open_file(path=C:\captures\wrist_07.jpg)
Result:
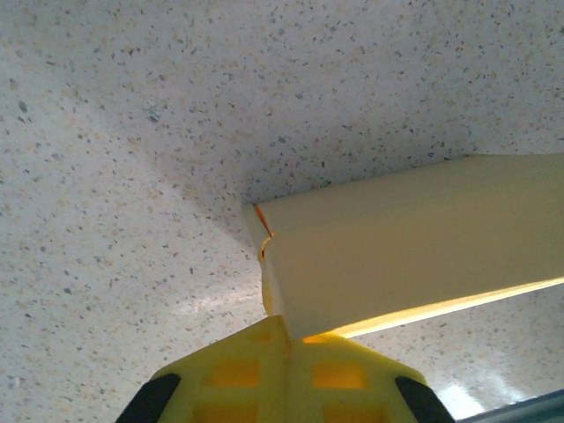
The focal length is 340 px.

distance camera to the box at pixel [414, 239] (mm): 109
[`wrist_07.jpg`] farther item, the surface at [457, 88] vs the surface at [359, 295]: surface at [457, 88]
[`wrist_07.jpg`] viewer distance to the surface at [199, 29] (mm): 179
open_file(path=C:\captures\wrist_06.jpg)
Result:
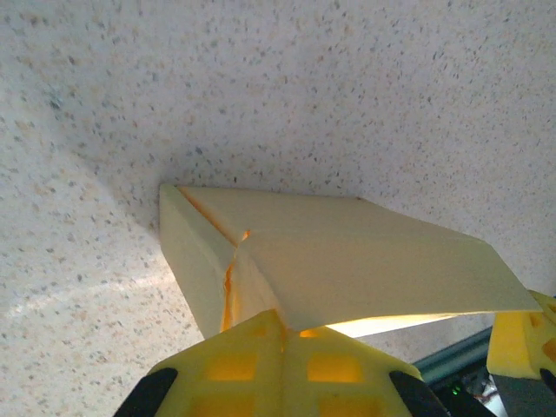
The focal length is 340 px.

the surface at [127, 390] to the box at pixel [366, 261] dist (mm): 198
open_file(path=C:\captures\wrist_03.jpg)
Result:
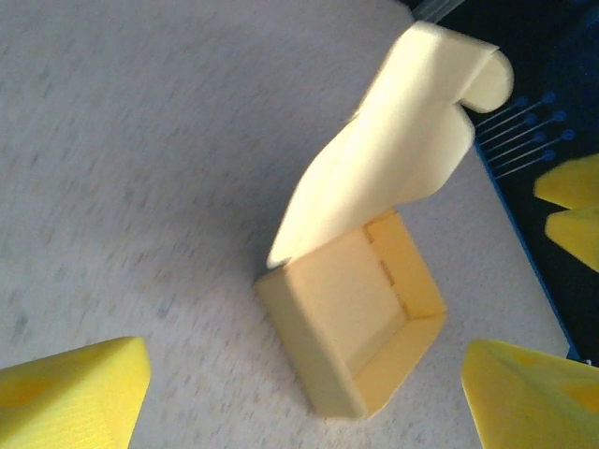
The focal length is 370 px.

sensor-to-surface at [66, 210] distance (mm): 191
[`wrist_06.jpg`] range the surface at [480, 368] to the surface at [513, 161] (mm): 287
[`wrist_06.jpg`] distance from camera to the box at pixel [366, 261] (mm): 118
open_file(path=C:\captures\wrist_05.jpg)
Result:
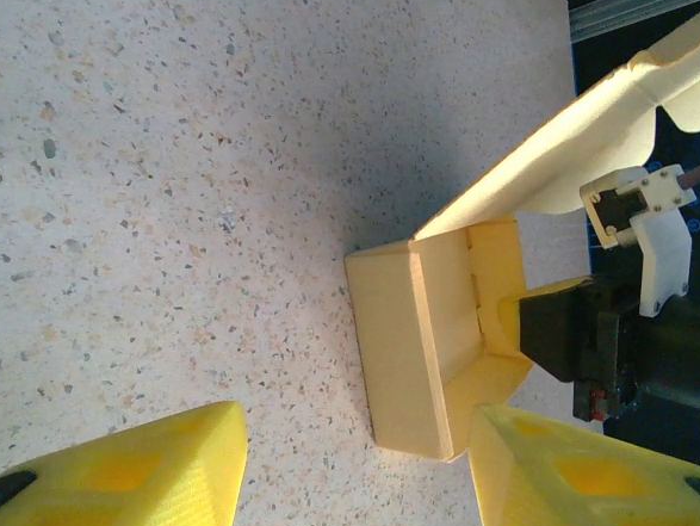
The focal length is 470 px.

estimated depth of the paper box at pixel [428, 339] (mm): 210
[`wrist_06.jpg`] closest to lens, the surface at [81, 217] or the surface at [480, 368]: surface at [81, 217]
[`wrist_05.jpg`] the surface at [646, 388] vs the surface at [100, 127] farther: surface at [646, 388]
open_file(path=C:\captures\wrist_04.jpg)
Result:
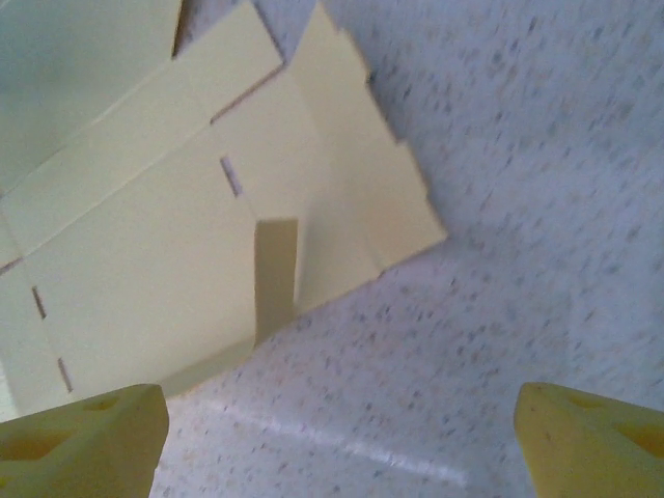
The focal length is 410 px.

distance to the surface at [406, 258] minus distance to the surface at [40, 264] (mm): -69
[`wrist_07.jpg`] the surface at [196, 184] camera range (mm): 200
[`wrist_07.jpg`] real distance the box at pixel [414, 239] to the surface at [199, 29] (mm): 152
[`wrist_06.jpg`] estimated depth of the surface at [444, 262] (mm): 145
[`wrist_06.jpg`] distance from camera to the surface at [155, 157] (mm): 186
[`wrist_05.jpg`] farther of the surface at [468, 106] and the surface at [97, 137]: surface at [468, 106]
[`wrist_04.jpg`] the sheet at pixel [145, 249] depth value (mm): 208
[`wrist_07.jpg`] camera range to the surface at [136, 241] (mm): 203
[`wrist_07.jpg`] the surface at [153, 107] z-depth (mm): 185
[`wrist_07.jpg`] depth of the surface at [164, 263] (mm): 209
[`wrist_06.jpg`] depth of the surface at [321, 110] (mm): 226
